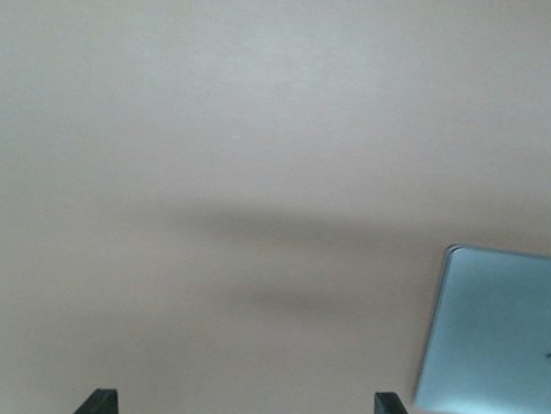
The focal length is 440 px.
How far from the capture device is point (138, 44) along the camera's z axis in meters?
0.46

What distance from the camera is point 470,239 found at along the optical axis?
0.49 m

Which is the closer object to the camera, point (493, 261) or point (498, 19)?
point (498, 19)

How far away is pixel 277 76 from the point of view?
0.46 meters

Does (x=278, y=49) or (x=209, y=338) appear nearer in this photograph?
(x=278, y=49)

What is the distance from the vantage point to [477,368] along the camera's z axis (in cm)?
50.6

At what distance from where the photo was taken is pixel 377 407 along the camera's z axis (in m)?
0.14

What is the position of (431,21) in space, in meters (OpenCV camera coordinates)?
(0.158, -0.187, 0.451)

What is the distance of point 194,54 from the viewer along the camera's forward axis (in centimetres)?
45.9

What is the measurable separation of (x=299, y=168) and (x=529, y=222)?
0.26 meters

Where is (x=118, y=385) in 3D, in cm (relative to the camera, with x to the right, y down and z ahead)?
(-19.4, 22.0, 52.1)

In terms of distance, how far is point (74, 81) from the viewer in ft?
1.52

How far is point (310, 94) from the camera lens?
464mm

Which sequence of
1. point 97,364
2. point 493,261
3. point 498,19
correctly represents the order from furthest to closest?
point 97,364, point 493,261, point 498,19

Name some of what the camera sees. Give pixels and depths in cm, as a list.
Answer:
- lid (530,343): 50.0 cm

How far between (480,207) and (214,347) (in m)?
0.34

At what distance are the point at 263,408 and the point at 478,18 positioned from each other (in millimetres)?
499

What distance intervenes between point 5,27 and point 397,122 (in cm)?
42.0
